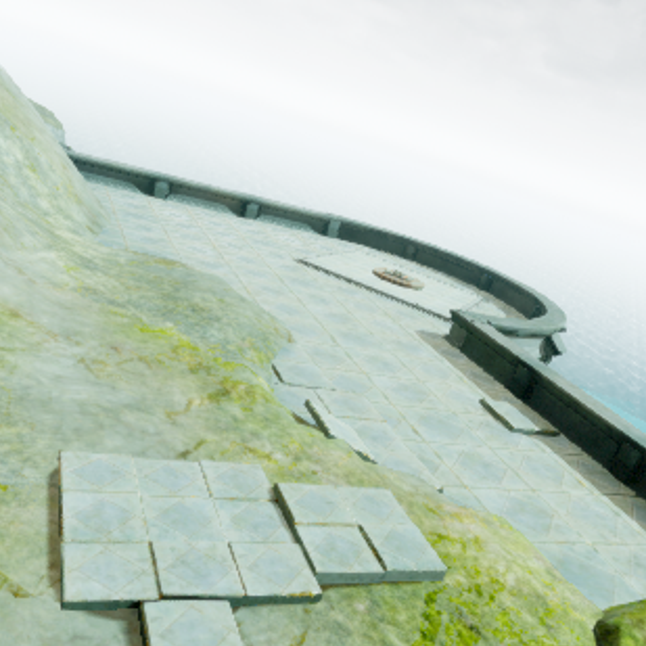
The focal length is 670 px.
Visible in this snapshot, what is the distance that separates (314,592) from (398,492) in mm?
2973

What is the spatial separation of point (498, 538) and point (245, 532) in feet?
12.0

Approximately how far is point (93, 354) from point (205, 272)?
7638 mm

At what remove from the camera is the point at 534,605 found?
725 centimetres

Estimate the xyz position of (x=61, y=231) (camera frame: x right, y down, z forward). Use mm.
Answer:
(-6492, -2164, 17210)

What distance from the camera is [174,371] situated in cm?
1066

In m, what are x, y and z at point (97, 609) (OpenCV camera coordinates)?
(-1.93, 2.46, 5.44)

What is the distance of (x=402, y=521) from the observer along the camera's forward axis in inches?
308

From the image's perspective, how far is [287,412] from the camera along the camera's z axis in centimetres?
1087

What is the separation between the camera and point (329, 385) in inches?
515

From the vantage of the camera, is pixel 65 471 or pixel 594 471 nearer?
pixel 65 471

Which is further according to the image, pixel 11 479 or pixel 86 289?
pixel 86 289

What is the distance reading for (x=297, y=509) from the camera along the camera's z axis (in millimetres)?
7410

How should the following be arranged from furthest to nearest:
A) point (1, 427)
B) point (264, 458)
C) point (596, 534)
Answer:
point (596, 534) → point (264, 458) → point (1, 427)

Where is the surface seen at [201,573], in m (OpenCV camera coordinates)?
(-1.15, 2.38, 6.05)

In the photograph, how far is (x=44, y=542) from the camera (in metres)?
6.09

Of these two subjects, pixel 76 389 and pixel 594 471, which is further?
pixel 594 471

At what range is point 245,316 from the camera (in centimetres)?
1455

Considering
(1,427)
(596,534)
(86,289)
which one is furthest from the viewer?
(86,289)

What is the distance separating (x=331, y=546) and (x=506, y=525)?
11.3 feet

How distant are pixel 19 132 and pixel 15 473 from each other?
48.2 feet

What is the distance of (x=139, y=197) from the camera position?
85.4 feet

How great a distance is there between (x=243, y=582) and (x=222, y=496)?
146 cm
